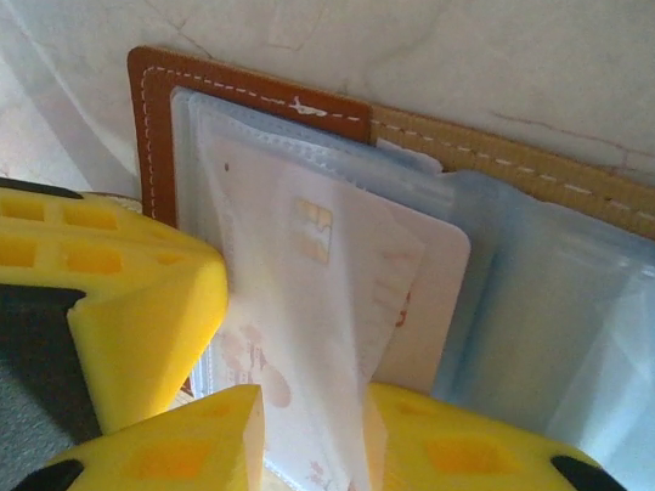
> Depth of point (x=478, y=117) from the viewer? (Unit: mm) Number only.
70
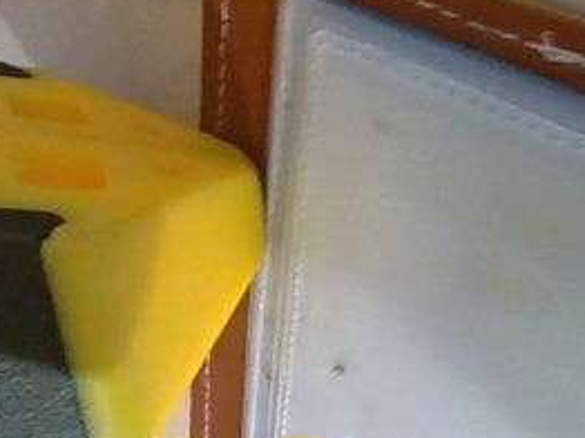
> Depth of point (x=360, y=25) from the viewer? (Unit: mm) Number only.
95
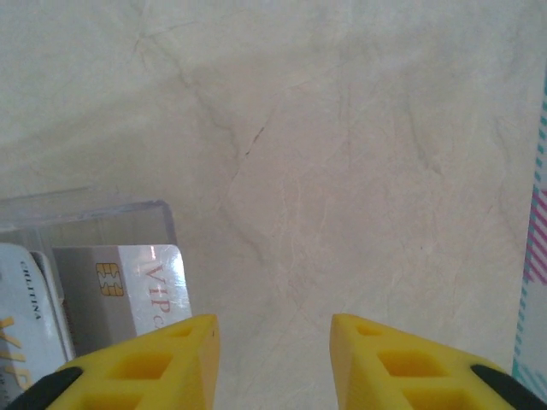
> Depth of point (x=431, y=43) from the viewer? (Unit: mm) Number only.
213
